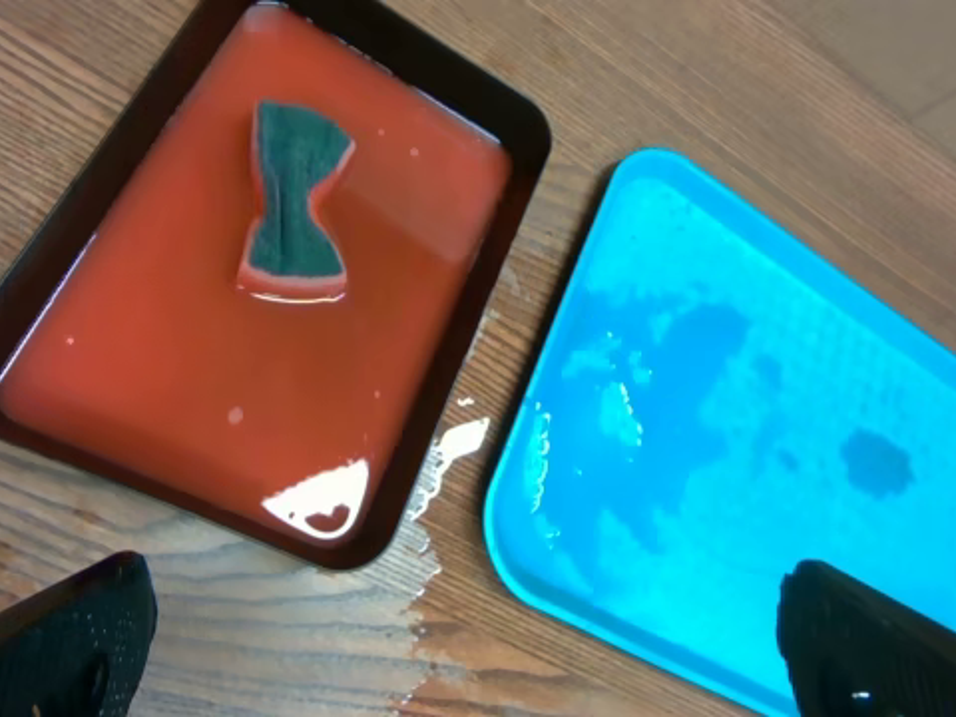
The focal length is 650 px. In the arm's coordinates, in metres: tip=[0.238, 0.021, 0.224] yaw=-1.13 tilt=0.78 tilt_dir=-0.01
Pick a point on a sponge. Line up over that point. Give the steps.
Sponge: at (291, 261)
Where the gripper would land: (272, 533)
Gap right in the picture ≈ -0.004 m
Gap up in the picture ≈ 0.123 m
Picture right, in the arm's axes = (cos(yaw), sin(yaw)) = (cos(-1.13), sin(-1.13)) = (0.427, -0.904)
Picture up, in the arm's axes = (-sin(yaw), cos(yaw)) = (0.904, 0.427)
Move = gap right × picture right + gap up × picture up = -0.004 × (0.427, -0.904) + 0.123 × (0.904, 0.427) = (0.109, 0.056) m
New position = tip + move = (0.238, 0.021) + (0.109, 0.056) = (0.347, 0.077) m
Length of the move = √(0.109² + 0.056²) = 0.123 m
Lined up already (within 0.02 m)? 0.123 ≥ 0.02, so no
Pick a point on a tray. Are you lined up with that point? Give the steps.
Tray: at (755, 431)
Where the gripper would land: (272, 533)
Gap right in the picture ≈ 0.302 m
Gap up in the picture ≈ 0.063 m
Picture right, in the arm's axes = (cos(yaw), sin(yaw)) = (cos(-1.13), sin(-1.13)) = (0.427, -0.904)
Picture up, in the arm's axes = (-sin(yaw), cos(yaw)) = (0.904, 0.427)
Move = gap right × picture right + gap up × picture up = 0.302 × (0.427, -0.904) + 0.063 × (0.904, 0.427) = (0.186, -0.246) m
New position = tip + move = (0.238, 0.021) + (0.186, -0.246) = (0.424, -0.225) m
Length of the move = √(0.186² + (-0.246)²) = 0.308 m
Lined up (within 0.02 m)? 0.308 ≥ 0.02, so no
